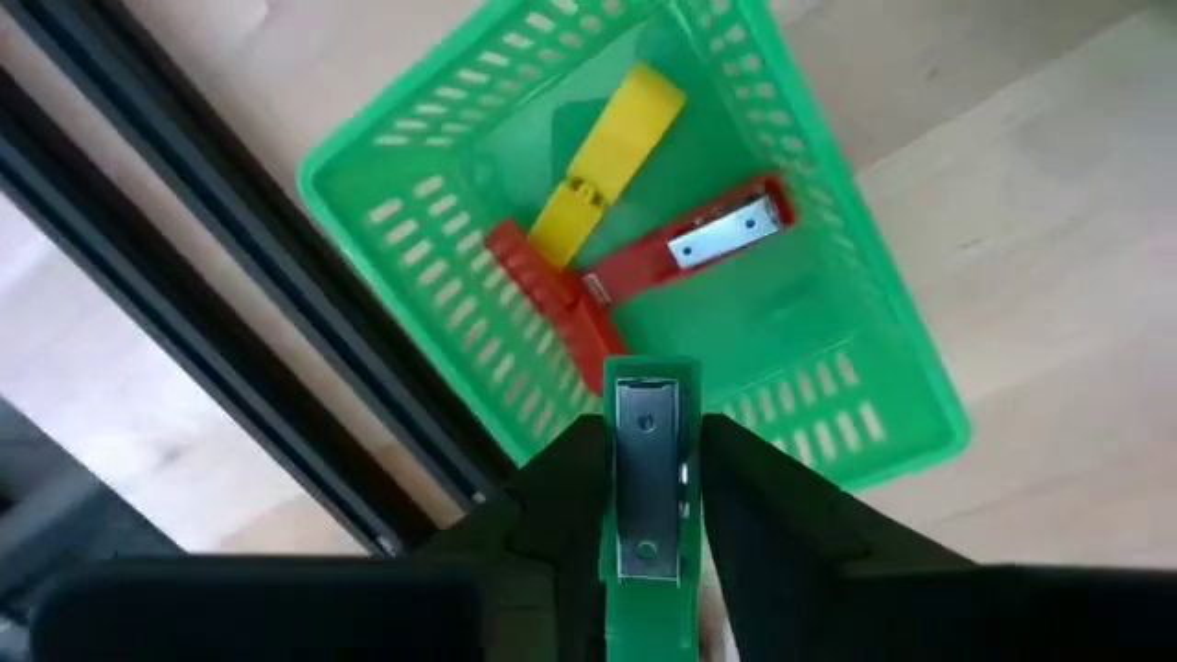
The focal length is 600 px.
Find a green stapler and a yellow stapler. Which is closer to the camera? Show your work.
Green stapler: at (648, 442), depth ≈ 9.8 cm
Yellow stapler: at (598, 157), depth ≈ 17.4 cm
Depths: 9.8 < 17.4
Closer to the camera: green stapler
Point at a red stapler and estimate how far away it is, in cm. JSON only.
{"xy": [690, 249], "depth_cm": 18.4}
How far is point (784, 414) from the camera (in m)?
0.198
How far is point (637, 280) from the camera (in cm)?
19.7
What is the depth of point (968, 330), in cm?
19.7
